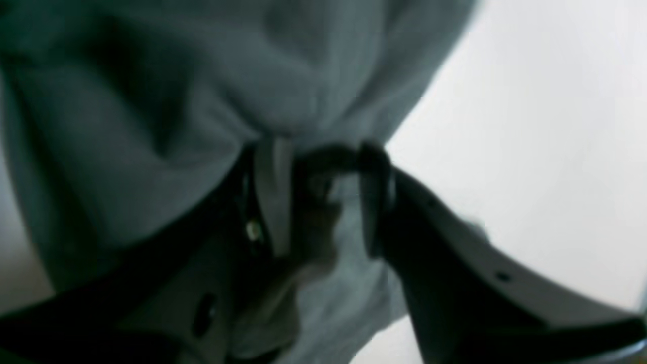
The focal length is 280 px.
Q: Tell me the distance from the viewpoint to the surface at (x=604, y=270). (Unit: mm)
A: It's about 290 mm away.
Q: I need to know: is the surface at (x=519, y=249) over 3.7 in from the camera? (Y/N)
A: Y
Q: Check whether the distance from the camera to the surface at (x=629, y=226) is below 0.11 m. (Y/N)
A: N
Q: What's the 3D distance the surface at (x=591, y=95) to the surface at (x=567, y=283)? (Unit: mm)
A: approx 189 mm
